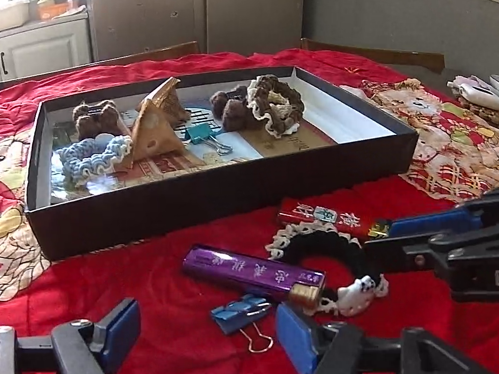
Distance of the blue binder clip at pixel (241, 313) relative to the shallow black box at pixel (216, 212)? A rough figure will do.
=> About 8 centimeters apart.
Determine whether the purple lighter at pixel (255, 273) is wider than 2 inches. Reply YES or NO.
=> NO
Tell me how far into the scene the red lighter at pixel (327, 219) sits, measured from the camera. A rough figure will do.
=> Its depth is about 23 centimeters.
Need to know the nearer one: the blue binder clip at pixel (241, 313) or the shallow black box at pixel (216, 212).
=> It's the blue binder clip.
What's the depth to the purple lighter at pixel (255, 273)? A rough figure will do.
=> It's roughly 19 centimeters from the lens.
